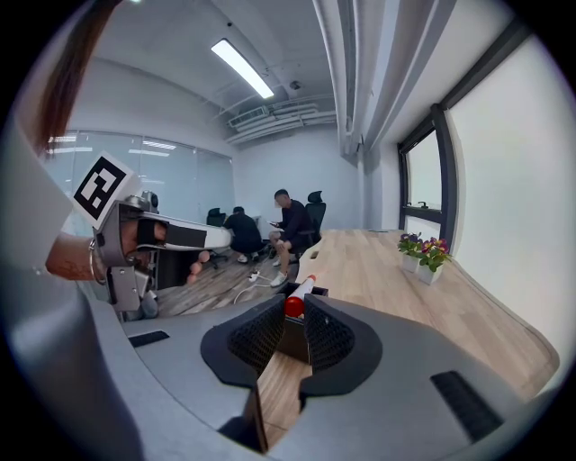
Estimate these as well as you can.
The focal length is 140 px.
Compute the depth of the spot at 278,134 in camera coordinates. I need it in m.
2.80
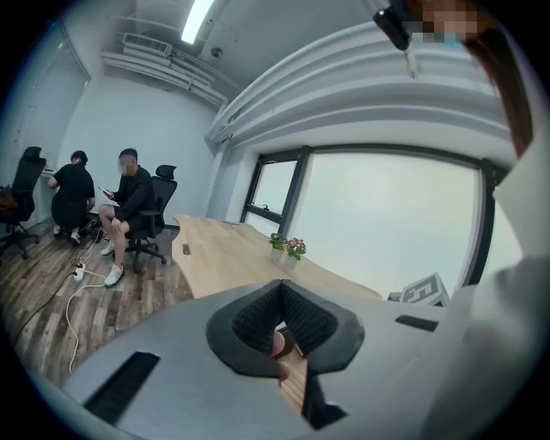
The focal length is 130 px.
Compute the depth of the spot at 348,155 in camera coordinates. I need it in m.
1.09
